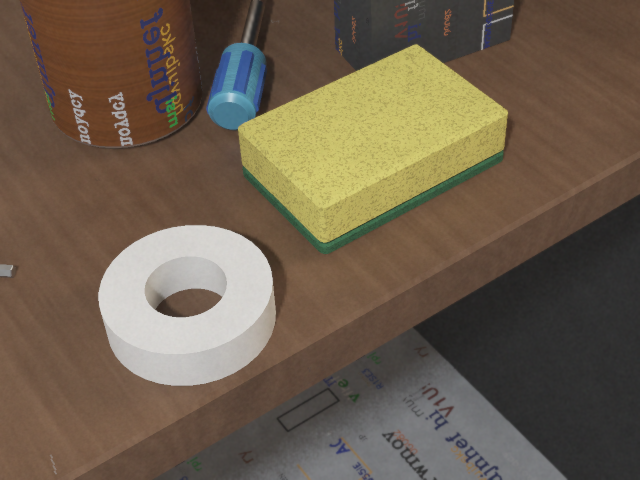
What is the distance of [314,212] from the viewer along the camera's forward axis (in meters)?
0.44

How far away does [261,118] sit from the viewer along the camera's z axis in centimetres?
47.7

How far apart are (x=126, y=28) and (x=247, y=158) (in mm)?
76

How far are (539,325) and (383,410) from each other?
268 mm

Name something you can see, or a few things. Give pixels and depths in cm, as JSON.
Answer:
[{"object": "screwdriver", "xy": [240, 76], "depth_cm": 50.8}]

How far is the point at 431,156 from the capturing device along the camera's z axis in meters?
0.46

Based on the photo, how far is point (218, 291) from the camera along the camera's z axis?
0.44 meters

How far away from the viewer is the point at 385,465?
130.8 centimetres

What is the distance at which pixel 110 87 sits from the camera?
48.1 cm

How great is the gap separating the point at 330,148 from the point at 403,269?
0.197 feet

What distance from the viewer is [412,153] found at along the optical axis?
0.46m

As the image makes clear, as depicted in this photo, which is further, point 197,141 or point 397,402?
point 397,402

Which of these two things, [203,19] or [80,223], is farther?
[203,19]

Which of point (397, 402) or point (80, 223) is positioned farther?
point (397, 402)

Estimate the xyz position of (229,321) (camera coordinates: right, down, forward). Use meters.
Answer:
(-0.034, 0.031, 0.409)

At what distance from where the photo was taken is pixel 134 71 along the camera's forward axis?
479 mm

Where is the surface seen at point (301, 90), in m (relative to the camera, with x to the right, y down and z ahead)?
(-0.009, -0.074, 0.538)

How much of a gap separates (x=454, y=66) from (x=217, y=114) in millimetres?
125
